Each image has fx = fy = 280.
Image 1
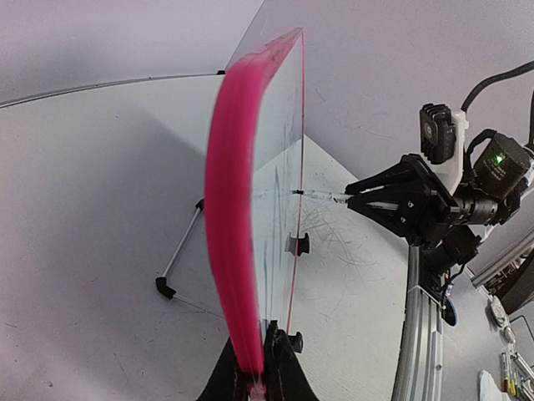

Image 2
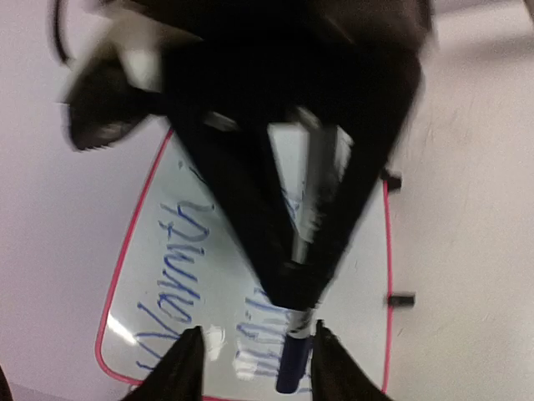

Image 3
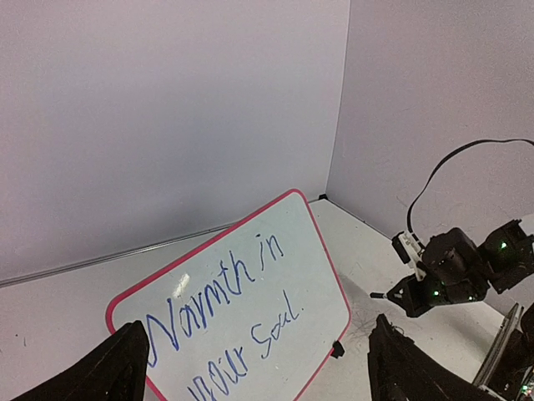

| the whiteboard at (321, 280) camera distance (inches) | 17.7 |
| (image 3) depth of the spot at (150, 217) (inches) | 27.1 |
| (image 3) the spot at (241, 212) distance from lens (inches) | 33.4 |
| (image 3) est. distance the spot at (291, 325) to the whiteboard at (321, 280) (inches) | 4.0 |
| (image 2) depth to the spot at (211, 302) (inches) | 9.3 |
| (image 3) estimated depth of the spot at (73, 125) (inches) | 19.7 |
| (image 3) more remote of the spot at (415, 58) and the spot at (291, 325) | spot at (415, 58) |
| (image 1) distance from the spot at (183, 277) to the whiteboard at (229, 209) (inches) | 11.0 |
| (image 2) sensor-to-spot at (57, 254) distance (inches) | 12.2 |
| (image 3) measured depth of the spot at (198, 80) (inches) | 24.2 |
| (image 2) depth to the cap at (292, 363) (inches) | 3.9 |
